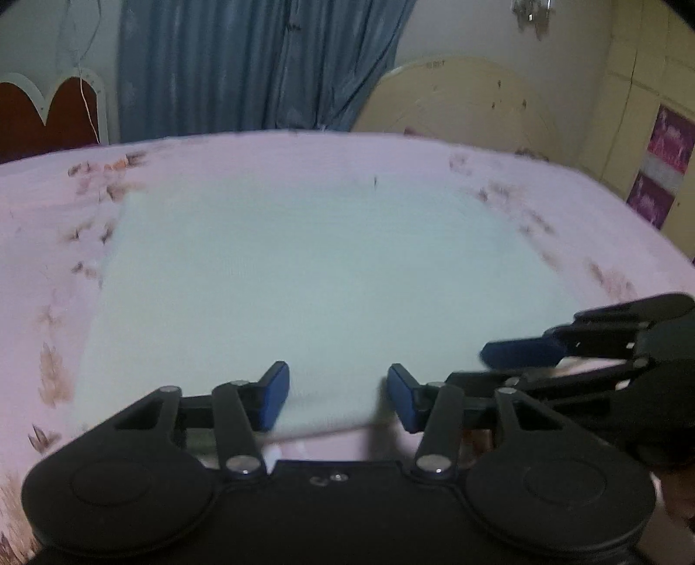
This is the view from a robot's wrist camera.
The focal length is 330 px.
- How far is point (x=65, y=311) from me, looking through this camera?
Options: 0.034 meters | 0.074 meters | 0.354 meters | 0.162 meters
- 0.162 meters
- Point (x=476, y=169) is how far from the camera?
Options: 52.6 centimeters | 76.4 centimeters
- 52.6 centimeters
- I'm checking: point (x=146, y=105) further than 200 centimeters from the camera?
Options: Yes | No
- No
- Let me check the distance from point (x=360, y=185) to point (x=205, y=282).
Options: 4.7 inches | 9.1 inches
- 9.1 inches
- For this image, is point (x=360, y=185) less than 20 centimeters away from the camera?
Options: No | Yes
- No
